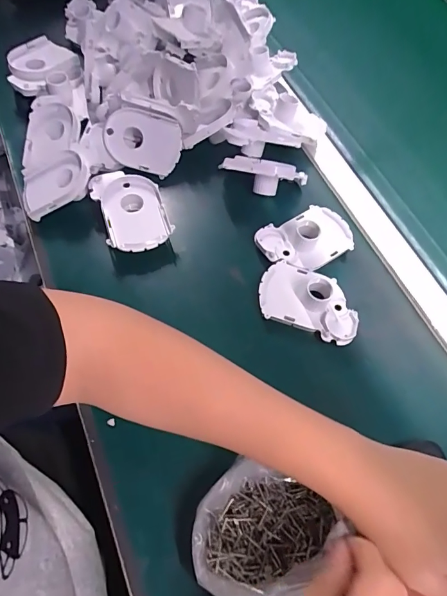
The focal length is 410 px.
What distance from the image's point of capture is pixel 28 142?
0.48 m

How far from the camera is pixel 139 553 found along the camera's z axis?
1.029 feet

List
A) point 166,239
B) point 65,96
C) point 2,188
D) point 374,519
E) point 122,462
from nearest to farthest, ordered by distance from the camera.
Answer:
point 374,519, point 122,462, point 166,239, point 65,96, point 2,188

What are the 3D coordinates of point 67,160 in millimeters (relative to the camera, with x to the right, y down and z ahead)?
(-171, -151, 446)

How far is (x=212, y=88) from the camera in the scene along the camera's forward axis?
1.607 feet

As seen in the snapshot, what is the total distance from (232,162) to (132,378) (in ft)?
0.91

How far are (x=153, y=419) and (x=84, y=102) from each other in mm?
415

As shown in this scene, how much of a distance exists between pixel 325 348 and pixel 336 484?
0.16 metres

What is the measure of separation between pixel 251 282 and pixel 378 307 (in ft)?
0.49

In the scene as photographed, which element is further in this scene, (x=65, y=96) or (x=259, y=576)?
(x=65, y=96)

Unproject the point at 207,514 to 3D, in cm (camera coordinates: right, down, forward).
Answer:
(-1.2, 16.0, 30.1)

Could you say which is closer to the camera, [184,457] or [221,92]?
[184,457]

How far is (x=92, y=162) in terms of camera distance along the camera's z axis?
0.45m

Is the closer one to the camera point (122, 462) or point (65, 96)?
point (122, 462)

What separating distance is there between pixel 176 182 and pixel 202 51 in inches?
6.98

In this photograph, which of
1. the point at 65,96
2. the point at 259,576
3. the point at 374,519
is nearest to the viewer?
the point at 374,519

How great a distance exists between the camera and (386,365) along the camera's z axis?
1.355 feet

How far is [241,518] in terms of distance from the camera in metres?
0.31

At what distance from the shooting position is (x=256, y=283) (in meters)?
0.42

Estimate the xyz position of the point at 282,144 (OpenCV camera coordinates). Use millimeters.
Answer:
(70, -183, 486)

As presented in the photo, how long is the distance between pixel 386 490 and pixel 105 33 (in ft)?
1.80

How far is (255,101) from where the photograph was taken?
52.7 centimetres

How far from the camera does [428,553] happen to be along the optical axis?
23.1 centimetres
